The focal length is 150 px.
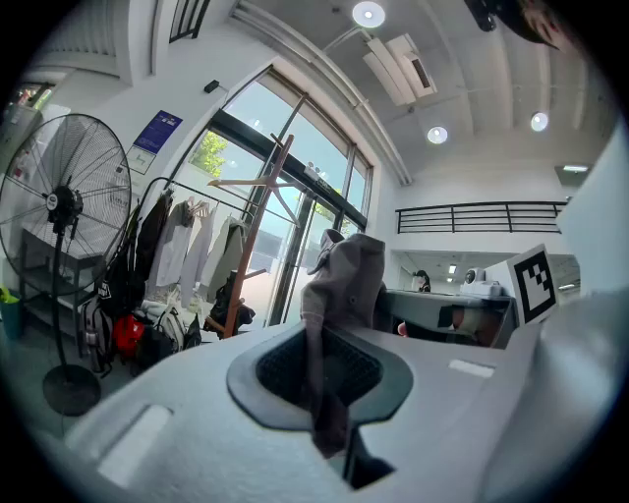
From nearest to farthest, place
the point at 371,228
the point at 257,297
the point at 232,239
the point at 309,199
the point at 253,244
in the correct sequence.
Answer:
the point at 253,244 < the point at 232,239 < the point at 257,297 < the point at 309,199 < the point at 371,228

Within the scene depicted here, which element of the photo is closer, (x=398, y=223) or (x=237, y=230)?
(x=237, y=230)

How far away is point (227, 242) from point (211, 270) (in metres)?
0.25

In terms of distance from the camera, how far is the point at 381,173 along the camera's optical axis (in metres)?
3.60

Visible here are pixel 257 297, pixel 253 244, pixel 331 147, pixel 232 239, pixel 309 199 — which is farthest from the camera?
pixel 331 147

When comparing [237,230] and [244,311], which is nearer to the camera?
[244,311]

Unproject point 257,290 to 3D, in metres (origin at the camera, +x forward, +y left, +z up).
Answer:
(1.795, 0.728, -0.500)

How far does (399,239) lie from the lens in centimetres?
386.9

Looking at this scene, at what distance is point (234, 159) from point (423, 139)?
5.14m

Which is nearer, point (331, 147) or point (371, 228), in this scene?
point (331, 147)

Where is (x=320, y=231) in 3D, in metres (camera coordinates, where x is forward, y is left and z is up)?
(2.471, -0.116, 0.337)

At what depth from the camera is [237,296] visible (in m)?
0.48

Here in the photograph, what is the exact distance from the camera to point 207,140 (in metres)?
1.29

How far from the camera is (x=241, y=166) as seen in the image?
1.61 m

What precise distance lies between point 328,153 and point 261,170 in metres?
1.61

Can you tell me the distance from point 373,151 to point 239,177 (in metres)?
3.43

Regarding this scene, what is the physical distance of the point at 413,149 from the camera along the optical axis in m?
3.77

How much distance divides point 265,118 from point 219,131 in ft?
2.54

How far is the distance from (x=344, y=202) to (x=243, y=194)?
6.062 feet

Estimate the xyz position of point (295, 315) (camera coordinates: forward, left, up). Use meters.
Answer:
(2.108, 0.279, -0.969)

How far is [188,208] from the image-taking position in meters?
0.94

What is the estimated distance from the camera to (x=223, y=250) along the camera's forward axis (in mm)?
1013

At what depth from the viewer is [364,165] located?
3649 millimetres
